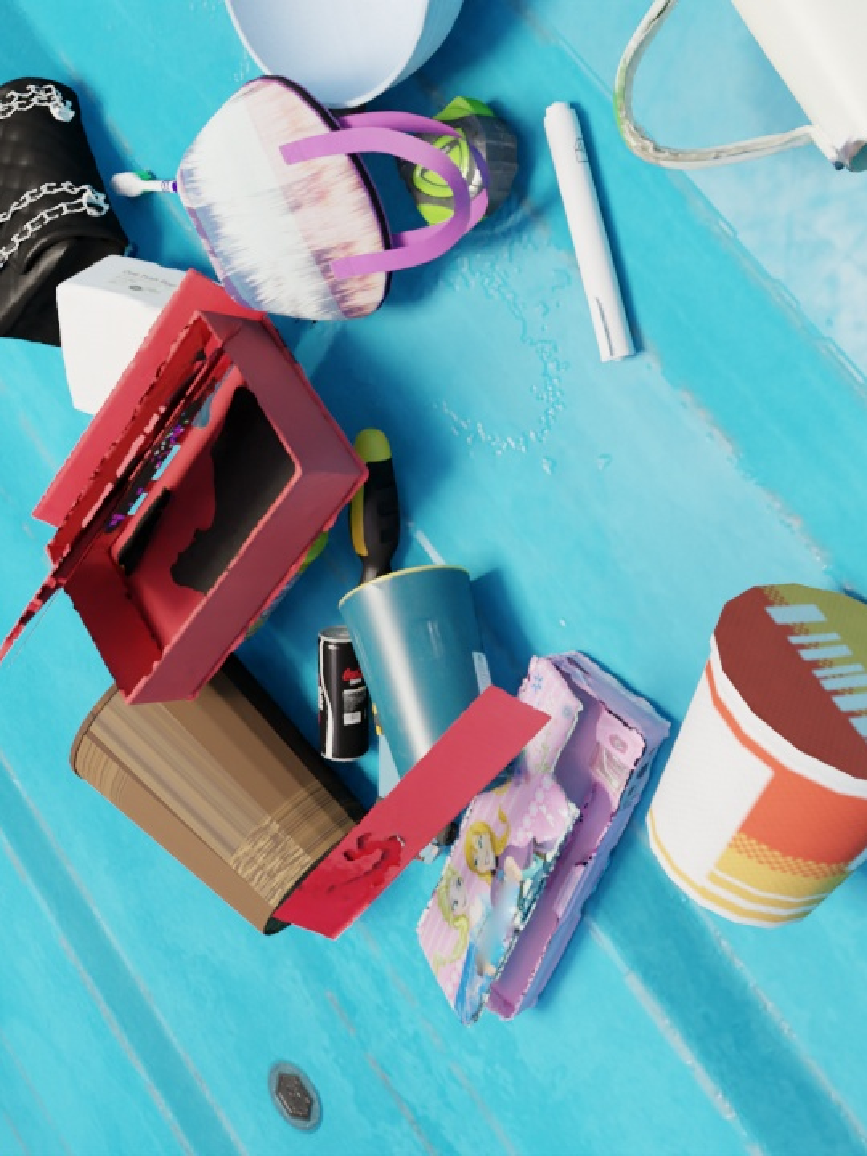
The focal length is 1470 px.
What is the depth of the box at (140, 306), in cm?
94.5
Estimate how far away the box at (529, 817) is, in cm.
84.0
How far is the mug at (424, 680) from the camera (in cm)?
82.8
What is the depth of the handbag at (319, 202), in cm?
77.7
